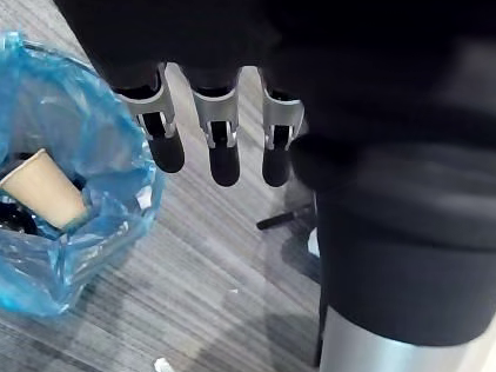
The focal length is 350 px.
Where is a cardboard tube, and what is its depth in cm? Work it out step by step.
Pixel: (38, 183)
Endpoints: (29, 208), (66, 177)
Apparent size = sqrt((66 - 29)^2 + (208 - 177)^2) = 48 px
Actual size: about 6.0 cm
Depth = focal length * actual size / apparent size = 350 * 6.0 / 48 = 43.8 cm
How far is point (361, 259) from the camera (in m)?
0.063
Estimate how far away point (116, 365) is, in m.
0.677
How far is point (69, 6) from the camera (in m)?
0.071
